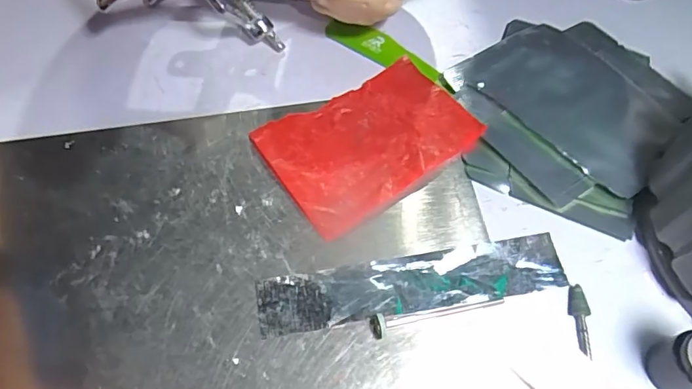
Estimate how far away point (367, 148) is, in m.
0.20
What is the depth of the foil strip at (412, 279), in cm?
17.4
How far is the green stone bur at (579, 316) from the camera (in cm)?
16.5
